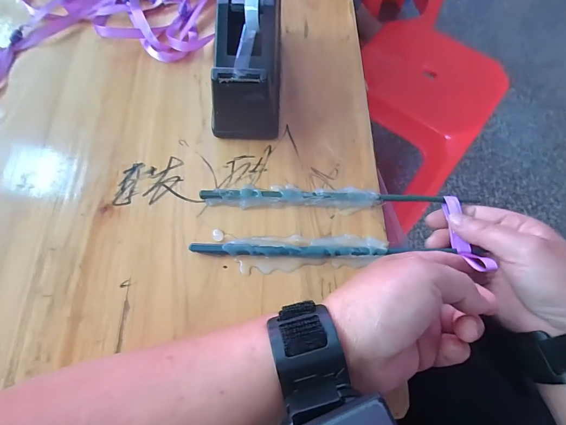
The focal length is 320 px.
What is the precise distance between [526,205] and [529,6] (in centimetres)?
106.4

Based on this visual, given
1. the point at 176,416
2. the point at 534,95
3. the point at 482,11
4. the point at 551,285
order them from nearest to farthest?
1. the point at 176,416
2. the point at 551,285
3. the point at 534,95
4. the point at 482,11

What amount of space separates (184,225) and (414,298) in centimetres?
18.1

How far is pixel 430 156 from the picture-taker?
26.63 inches

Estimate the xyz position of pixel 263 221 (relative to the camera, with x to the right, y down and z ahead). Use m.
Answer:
(-0.016, 0.008, 0.264)

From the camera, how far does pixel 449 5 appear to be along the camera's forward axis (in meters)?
1.518

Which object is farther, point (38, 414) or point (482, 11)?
point (482, 11)

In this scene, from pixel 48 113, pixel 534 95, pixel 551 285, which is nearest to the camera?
pixel 551 285

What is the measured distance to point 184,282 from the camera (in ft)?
0.798

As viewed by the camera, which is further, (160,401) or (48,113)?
(48,113)

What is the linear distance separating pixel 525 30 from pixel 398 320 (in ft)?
5.986

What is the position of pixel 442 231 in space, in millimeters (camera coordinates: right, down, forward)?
(134, 16, 265)

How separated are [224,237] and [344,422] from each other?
0.157 metres

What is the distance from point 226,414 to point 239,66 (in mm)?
229

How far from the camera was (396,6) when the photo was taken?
1.417m

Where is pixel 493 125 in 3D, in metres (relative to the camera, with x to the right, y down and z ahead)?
(0.788, -0.326, 1.182)

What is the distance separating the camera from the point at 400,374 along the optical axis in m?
0.189

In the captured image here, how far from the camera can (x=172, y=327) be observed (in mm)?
229

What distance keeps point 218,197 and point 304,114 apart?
0.399 ft

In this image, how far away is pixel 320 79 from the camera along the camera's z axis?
0.327 metres

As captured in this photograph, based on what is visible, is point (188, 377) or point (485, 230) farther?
point (485, 230)

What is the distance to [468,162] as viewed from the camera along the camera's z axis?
113.3cm

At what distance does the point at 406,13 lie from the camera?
1410 millimetres
